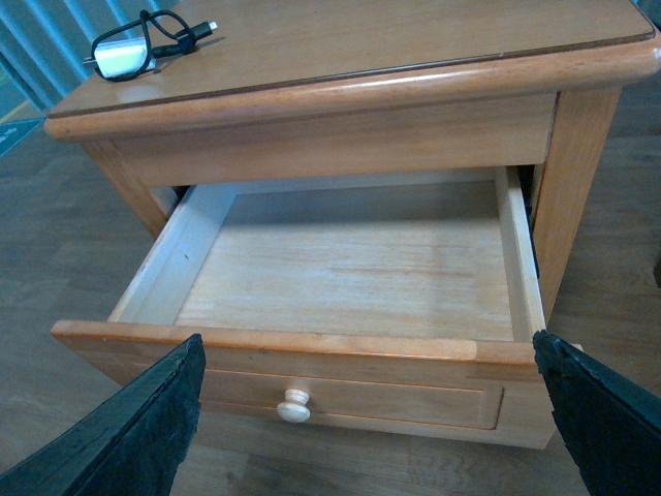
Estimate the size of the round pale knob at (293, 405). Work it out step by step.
Real span ≈ 2.2 cm
Edge pixels: (293, 390), (293, 422)
Apparent span = 422 − 390 = 32 px
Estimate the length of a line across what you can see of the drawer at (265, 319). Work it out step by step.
Real span ≈ 36.7 cm
Edge pixels: (54, 329), (541, 306)
Apparent span = √((541 − 54)² + (329 − 306)²) = 488 px
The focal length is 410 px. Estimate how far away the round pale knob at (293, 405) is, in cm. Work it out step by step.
Depth = focal length × real span / apparent span = 410 × 2.2 / 32 = 28.2 cm
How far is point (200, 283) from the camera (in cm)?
47.0
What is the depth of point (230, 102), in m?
0.315
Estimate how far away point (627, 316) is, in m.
0.628
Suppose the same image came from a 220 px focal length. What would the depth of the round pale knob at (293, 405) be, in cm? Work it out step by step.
Depth = focal length × real span / apparent span = 220 × 2.2 / 32 = 15.1 cm
